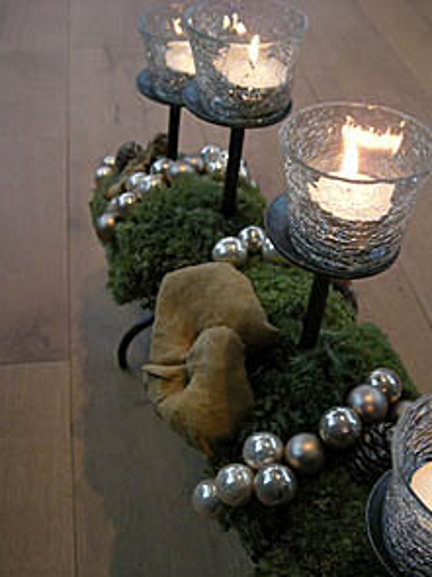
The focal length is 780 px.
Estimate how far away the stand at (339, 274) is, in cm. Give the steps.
Edge pixels: (268, 207), (393, 264)
Physical size ≈ 6.8 cm
Apparent size = sqrt((393 - 268)^2 + (264 - 207)^2) = 137 px
Distance = focal length * physical size / apparent size = 780 * 6.8 / 137 = 38.7 cm
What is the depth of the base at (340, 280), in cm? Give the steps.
Edge pixels: (269, 205), (394, 262)
Physical size ≈ 6.8 cm
Apparent size = sqrt((394 - 269)^2 + (262 - 205)^2) = 137 px
Distance = focal length * physical size / apparent size = 780 * 6.8 / 137 = 38.7 cm
